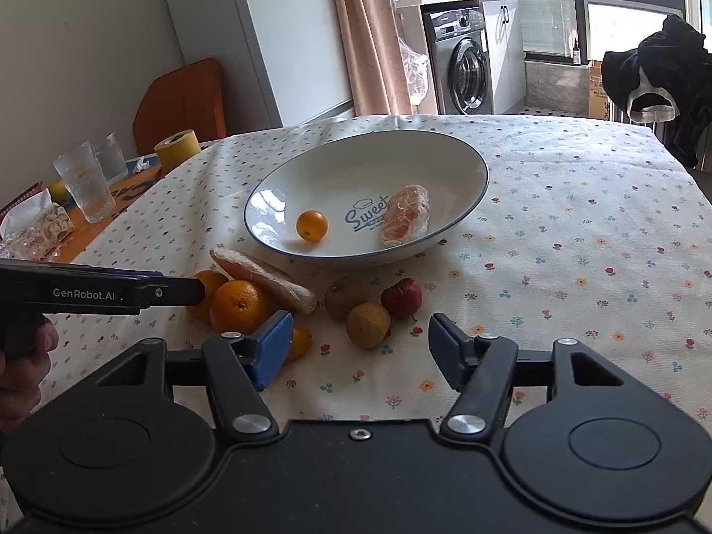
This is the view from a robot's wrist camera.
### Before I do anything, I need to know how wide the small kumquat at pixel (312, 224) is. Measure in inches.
1.0 in

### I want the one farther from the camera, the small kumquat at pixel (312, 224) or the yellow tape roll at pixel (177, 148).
the yellow tape roll

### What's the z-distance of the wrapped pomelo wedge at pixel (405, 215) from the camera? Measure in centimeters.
26.9 cm

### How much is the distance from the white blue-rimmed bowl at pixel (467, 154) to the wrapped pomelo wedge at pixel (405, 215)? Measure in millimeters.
94 mm

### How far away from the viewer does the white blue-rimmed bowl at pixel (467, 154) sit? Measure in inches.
12.3 in

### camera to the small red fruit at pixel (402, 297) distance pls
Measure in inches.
8.5 in

